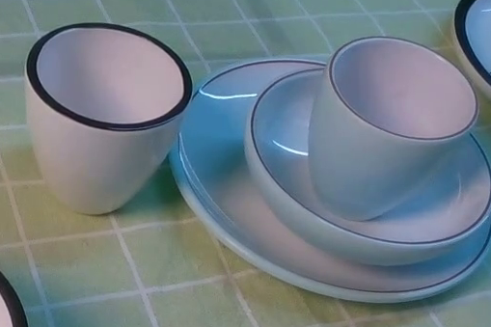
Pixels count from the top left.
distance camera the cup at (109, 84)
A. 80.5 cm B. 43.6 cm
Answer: B
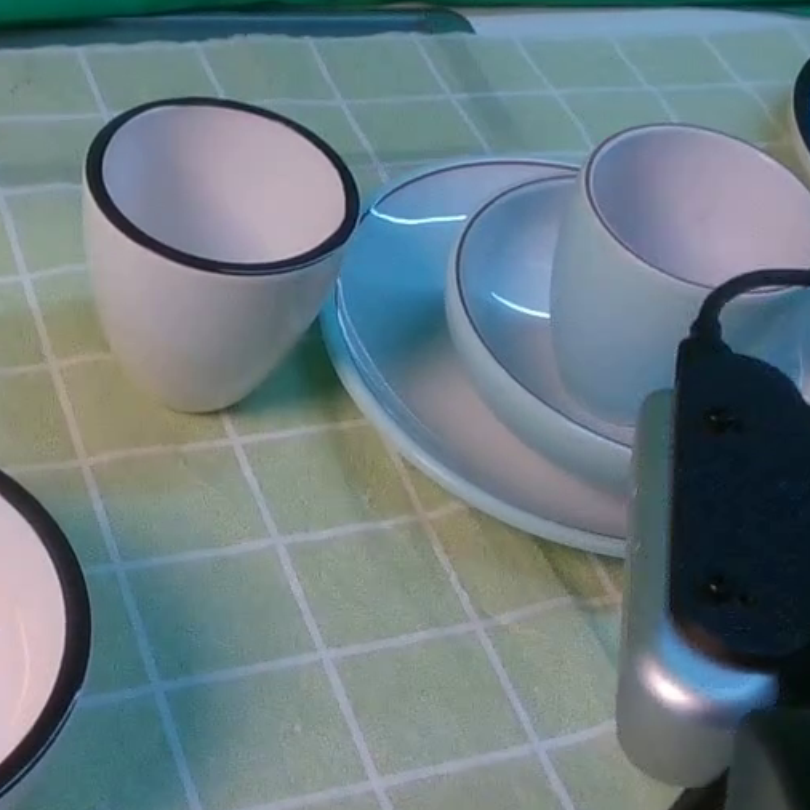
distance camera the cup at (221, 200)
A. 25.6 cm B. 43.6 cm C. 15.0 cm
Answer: B
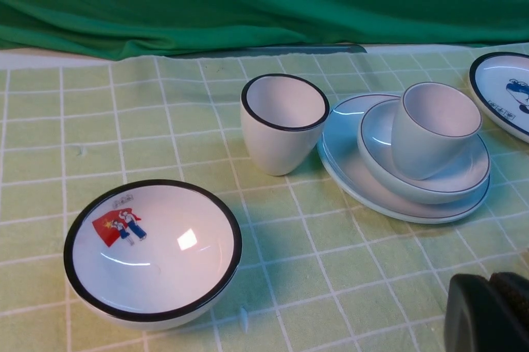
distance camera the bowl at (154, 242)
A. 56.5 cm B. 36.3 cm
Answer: B
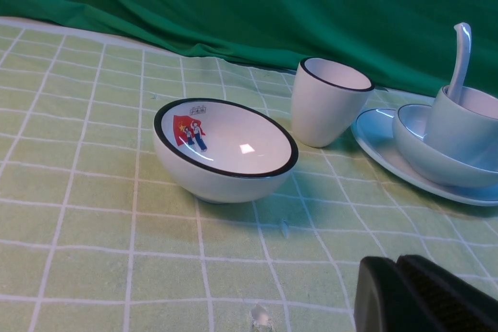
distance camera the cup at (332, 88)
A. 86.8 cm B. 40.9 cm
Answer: B
